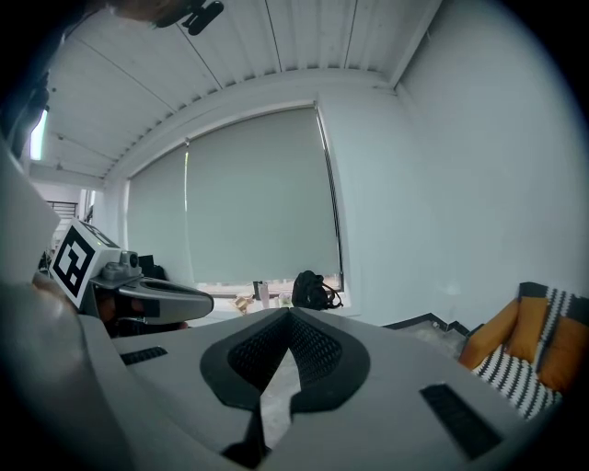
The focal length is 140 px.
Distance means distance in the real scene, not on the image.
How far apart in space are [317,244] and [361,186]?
667mm

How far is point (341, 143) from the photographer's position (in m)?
1.062

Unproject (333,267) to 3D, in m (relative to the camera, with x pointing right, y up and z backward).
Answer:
(0.425, -0.296, -1.358)

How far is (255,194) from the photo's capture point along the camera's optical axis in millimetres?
1365

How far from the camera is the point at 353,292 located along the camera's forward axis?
1.098 metres

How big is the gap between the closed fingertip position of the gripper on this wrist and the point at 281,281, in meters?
1.361

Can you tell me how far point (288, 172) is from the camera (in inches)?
52.32

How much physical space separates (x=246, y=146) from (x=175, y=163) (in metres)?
1.096

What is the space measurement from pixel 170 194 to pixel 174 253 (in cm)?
78.8

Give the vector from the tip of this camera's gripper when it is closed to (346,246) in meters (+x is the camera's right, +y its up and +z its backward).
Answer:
(0.484, -0.017, -1.052)

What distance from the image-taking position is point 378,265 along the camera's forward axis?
106.8cm

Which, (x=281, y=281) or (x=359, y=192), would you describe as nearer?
(x=359, y=192)

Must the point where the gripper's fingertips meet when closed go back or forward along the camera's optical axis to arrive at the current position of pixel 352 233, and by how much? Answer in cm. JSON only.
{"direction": "forward", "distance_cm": 97.9}

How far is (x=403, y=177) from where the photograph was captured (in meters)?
1.009

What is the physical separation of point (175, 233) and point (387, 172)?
2454 millimetres

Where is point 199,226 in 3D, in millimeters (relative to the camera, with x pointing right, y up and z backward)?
(-1073, 132, -1439)

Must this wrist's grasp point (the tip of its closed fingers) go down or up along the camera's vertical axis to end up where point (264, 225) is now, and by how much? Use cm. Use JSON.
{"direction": "up", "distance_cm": 17.6}

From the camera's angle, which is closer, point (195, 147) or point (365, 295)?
point (365, 295)

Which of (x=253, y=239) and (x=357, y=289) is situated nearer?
(x=357, y=289)

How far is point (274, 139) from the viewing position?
51.64 inches

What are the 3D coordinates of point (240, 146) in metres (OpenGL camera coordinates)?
(-0.572, 1.027, -1.343)

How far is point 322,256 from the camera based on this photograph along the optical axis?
4.463 ft

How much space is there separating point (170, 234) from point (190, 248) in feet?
1.366

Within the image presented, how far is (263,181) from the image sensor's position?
4.432 ft

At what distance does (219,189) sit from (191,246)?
0.759 meters
